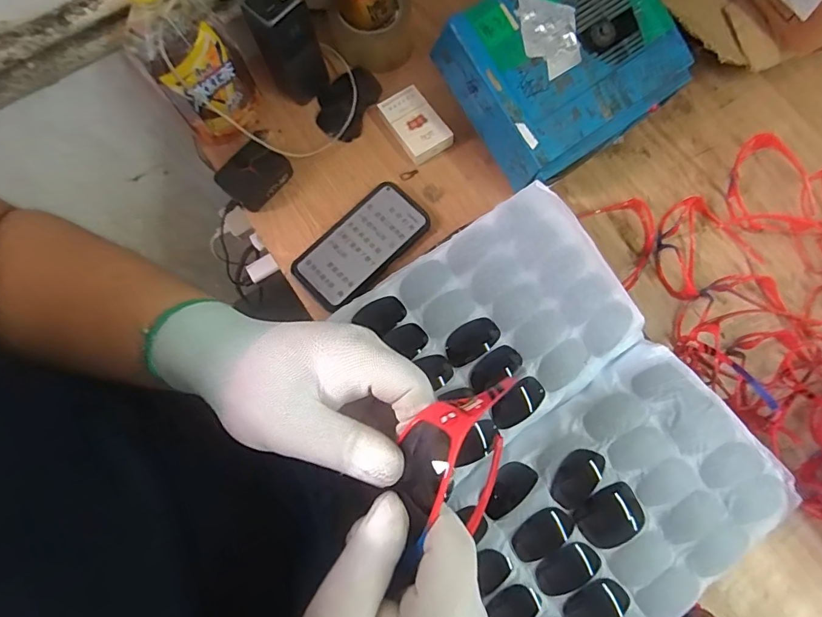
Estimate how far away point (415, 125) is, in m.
0.581
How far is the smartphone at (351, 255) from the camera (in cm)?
55.6
